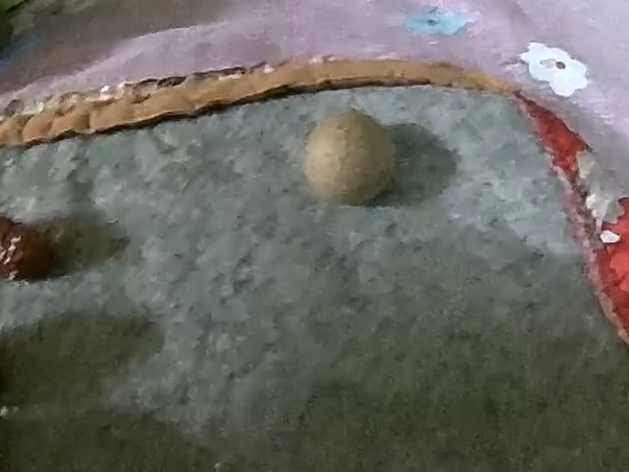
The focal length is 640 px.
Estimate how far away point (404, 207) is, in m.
0.156
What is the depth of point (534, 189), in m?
0.152
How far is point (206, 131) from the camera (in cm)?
16.7
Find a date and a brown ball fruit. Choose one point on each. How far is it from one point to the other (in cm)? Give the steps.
Date: pixel (3, 245), depth ≈ 13.7 cm
Brown ball fruit: pixel (351, 159), depth ≈ 14.6 cm
Gap across the image ≈ 8.8 cm
Depth gap = 14.6 − 13.7 = 0.9 cm
Straight-line distance = √(gap across the image² + depth gap²) = √(8.8² + 0.9²) = 8.8 cm
